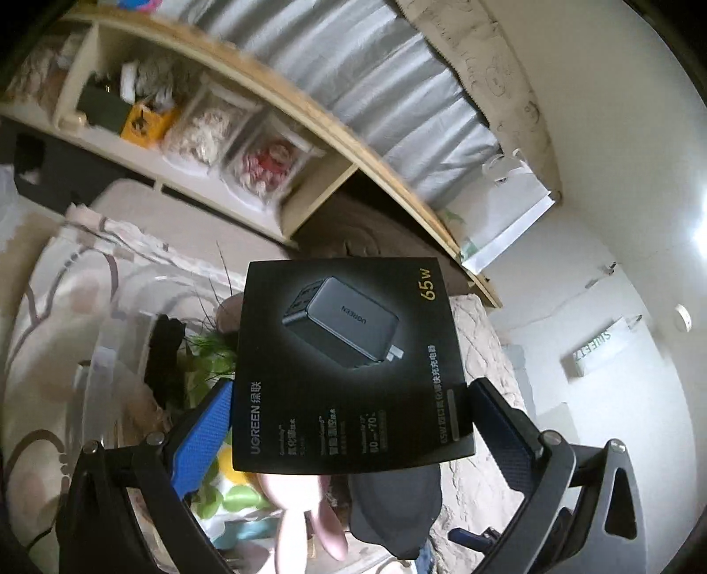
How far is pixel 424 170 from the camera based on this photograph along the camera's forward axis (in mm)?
878

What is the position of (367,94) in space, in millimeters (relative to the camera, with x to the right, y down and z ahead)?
(52, -631, 643)

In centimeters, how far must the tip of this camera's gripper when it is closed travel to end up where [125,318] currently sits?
15.7

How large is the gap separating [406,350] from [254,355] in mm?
62

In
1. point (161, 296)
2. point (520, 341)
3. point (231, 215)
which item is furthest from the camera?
point (520, 341)

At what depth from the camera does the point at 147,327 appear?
15.9cm

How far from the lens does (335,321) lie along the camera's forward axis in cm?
10.2

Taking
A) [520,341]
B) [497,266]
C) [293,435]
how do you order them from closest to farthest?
[293,435] → [520,341] → [497,266]

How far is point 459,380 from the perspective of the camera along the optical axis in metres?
0.103

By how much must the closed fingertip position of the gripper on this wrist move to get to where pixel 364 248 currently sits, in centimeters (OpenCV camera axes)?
(3.2, -16.0, 49.0)

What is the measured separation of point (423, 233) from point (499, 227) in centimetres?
24.7

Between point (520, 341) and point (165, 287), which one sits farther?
point (520, 341)

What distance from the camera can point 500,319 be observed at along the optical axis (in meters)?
1.188

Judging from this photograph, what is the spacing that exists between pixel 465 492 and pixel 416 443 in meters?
0.598

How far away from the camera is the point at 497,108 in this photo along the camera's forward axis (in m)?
0.665

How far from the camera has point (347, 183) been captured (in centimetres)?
75.1

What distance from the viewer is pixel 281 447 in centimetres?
9.0

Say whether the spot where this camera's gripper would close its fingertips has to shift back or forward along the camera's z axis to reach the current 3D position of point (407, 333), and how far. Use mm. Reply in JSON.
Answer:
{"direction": "back", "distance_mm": 19}

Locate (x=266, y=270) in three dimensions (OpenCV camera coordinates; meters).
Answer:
(-0.039, -0.015, 0.120)

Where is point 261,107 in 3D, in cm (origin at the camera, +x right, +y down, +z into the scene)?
(-19.2, -42.2, 45.0)

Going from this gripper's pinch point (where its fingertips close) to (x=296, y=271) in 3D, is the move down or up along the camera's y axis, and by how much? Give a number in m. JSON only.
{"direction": "up", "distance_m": 0.049}

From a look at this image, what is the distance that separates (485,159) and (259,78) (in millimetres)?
852

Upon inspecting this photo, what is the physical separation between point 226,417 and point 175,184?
570 mm

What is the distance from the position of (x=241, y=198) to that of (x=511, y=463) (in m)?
0.679

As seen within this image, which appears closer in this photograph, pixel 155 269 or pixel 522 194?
pixel 155 269

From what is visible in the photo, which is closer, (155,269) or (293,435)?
(293,435)

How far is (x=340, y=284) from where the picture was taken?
0.112 meters
